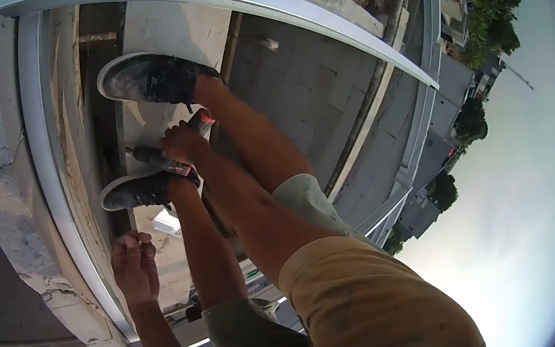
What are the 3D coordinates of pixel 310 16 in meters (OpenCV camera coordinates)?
(0.065, -0.251, 0.320)

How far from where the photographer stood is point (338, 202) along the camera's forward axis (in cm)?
213.0

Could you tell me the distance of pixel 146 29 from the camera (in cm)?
36.5

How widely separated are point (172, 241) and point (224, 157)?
0.638 meters

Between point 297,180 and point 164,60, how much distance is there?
0.343 meters

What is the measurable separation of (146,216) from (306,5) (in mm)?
736

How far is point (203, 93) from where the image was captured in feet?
1.478

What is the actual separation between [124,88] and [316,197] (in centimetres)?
40.5

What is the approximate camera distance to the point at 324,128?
2114 mm

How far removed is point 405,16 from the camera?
1.000 metres

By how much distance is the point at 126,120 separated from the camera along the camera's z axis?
0.457 metres

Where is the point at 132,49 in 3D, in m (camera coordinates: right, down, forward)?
(-0.291, -0.259, 0.369)

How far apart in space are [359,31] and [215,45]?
1.118 feet

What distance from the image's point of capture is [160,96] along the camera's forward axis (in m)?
0.410

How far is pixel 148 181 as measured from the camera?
1.786 feet

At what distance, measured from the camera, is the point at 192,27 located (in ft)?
1.390

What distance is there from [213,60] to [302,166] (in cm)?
35.2

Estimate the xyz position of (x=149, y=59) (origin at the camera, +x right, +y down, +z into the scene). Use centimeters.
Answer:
(-24.6, -22.7, 37.5)
